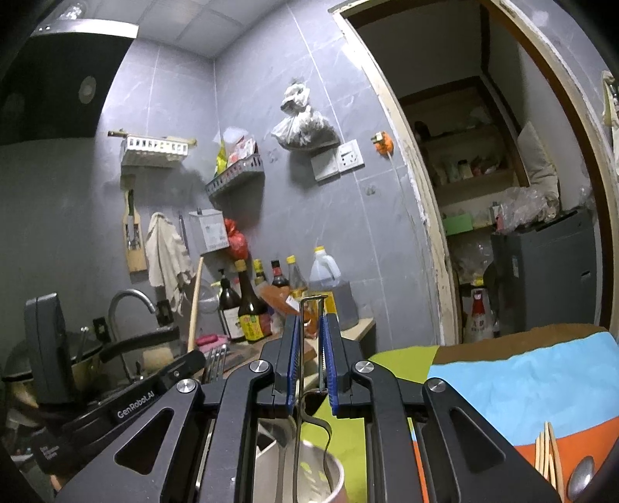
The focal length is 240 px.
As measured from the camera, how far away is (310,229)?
0.800 metres

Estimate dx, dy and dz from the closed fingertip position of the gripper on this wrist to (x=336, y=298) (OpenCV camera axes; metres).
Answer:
(0.080, 0.076, 0.531)

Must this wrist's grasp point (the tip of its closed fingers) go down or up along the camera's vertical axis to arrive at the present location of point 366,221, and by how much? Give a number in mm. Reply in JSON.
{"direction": "up", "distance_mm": 147}

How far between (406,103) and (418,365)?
2102 millimetres

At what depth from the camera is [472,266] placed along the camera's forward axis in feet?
4.949

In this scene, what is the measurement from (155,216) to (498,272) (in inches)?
67.31

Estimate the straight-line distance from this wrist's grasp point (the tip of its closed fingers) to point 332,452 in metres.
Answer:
0.208

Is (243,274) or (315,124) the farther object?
(243,274)

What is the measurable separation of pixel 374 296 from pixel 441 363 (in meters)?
0.394

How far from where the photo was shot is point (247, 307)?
722 mm

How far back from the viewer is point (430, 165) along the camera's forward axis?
1623mm

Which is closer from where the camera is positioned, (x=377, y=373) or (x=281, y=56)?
(x=377, y=373)

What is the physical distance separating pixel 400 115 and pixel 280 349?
0.740 m

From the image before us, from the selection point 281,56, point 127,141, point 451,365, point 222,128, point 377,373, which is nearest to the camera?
point 377,373

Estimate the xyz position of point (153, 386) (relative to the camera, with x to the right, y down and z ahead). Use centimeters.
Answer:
(-9.5, 7.9, 10.9)

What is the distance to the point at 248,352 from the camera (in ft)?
1.881

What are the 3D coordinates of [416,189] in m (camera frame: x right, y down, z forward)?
(0.307, -0.193, 0.598)

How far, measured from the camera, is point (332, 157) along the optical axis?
706 mm

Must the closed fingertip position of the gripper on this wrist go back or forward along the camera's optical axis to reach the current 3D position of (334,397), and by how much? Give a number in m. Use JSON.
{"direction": "back", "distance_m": 0.059}

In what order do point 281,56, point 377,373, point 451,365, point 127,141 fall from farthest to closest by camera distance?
1. point 281,56
2. point 127,141
3. point 451,365
4. point 377,373

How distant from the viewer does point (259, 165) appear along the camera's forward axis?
2.810ft

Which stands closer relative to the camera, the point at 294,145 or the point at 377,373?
the point at 377,373

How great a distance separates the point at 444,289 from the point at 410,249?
0.510 feet

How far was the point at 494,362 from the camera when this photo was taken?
0.251m

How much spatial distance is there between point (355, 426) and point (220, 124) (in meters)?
1.278

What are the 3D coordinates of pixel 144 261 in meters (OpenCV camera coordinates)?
(-0.536, 0.010, 0.653)

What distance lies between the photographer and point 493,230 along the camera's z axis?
1.377 m
